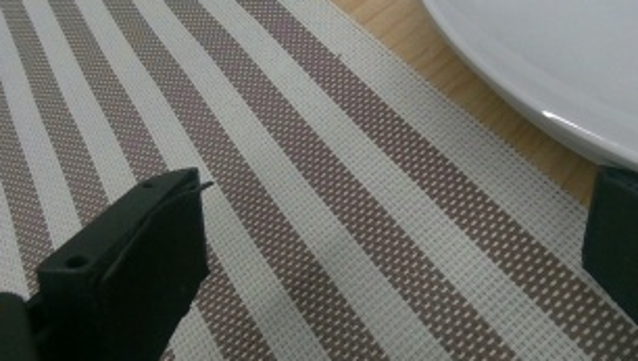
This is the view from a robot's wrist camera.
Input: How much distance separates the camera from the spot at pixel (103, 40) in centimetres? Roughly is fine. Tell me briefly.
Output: 20 cm, roughly.
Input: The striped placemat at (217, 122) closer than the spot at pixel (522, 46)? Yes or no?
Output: No.
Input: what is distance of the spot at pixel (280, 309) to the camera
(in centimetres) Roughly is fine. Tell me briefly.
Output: Its depth is about 12 cm.
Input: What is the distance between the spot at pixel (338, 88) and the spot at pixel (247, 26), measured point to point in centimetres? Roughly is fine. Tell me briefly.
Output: About 5 cm.
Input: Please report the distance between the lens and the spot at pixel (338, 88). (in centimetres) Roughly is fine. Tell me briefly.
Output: Roughly 15 cm.
